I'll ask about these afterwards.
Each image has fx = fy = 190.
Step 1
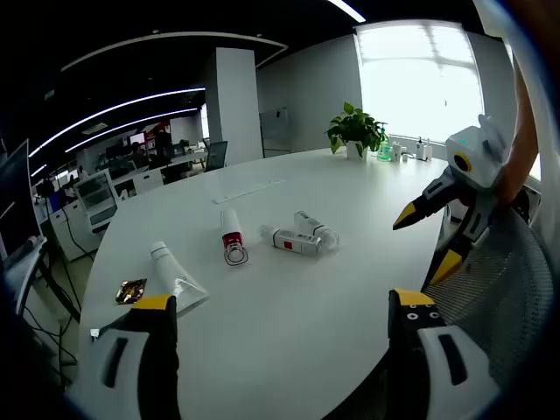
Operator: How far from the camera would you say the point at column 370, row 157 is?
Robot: 100 cm
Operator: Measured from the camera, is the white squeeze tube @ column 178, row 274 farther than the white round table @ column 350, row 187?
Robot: no
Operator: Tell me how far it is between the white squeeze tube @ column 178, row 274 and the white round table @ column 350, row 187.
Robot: 54 cm
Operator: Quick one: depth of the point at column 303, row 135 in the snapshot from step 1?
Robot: 342 cm
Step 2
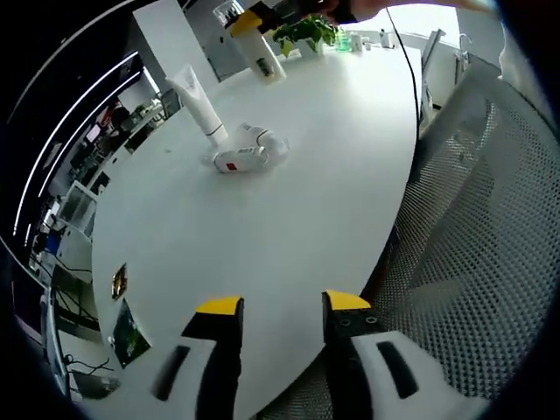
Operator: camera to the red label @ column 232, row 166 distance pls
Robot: 26 cm
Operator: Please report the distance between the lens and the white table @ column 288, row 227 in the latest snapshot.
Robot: 19 cm
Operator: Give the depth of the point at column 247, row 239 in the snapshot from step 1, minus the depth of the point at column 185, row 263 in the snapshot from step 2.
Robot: 16 cm
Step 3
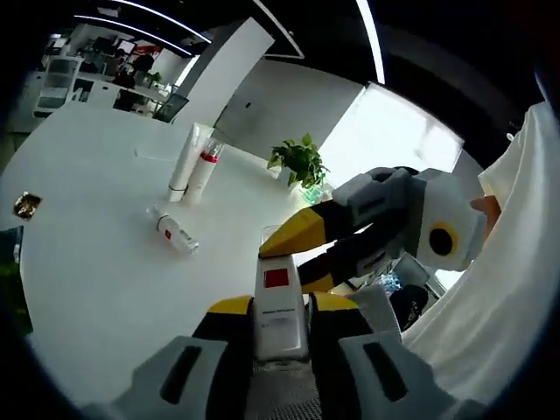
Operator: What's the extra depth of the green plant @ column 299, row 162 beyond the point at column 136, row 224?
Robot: 85 cm
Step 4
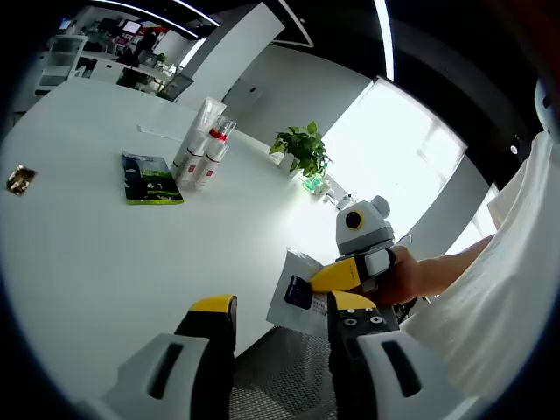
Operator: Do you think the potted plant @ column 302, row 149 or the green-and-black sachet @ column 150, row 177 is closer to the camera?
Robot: the green-and-black sachet
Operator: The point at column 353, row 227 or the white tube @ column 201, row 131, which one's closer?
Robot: the point at column 353, row 227
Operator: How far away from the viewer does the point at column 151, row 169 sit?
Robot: 30 cm
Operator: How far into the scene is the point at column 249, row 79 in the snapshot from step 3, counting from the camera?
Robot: 302 cm
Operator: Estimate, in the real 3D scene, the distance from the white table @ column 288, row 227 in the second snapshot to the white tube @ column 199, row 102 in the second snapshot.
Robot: 29 cm
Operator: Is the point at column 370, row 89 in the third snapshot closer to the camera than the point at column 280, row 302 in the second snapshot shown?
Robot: no
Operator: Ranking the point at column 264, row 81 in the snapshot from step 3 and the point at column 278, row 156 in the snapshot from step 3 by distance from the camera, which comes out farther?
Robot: the point at column 264, row 81 in the snapshot from step 3
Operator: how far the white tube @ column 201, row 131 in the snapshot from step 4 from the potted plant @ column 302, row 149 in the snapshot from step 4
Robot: 84 cm
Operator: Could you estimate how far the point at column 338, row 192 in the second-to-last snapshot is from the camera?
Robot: 12 cm
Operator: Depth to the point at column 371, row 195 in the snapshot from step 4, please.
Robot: 223 cm
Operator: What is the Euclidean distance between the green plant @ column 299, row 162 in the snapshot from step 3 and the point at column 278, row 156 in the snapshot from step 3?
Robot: 15 cm
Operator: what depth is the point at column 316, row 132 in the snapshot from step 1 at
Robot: 315 cm
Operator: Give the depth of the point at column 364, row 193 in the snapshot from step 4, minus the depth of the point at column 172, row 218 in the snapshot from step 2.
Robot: 201 cm
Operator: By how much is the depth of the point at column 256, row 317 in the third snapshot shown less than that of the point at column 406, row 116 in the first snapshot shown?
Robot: 171 cm
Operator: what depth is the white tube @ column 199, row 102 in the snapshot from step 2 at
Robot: 28 cm
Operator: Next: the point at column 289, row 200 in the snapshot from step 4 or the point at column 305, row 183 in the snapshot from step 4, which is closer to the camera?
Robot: the point at column 289, row 200 in the snapshot from step 4
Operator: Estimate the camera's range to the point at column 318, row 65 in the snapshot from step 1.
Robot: 251 cm
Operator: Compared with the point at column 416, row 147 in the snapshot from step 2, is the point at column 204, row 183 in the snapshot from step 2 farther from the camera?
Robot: yes
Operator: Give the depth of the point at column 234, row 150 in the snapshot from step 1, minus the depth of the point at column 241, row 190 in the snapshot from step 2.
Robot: 243 cm
